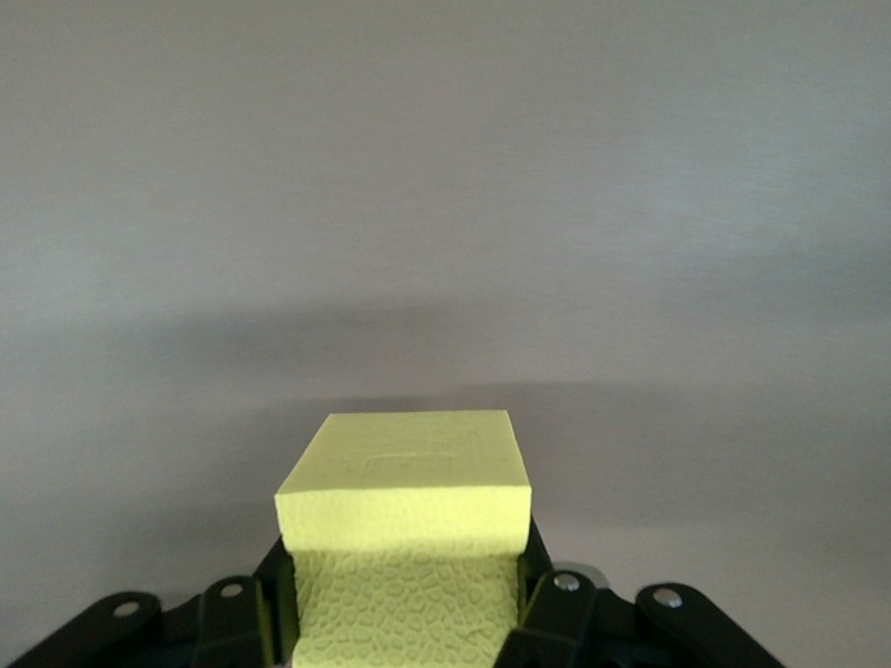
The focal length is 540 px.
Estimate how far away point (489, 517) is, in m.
0.12
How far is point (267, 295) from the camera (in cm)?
24.7
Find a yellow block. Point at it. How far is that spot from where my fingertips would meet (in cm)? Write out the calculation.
Where the fingertips would meet: pixel (413, 532), depth ≈ 16.4 cm
Yellow block: pixel (404, 508), depth ≈ 12.4 cm
Forward = object depth − fingertip depth = 12.4 − 16.4 = -4.0 cm
Right of the fingertips ≈ 0.1 cm
Down from the fingertips ≈ -2.0 cm
Distance = √(forward² + right² + down²) = √((-4.0)² + 0.1² + (-2.0)²) = 4.5 cm
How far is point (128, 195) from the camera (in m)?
0.25
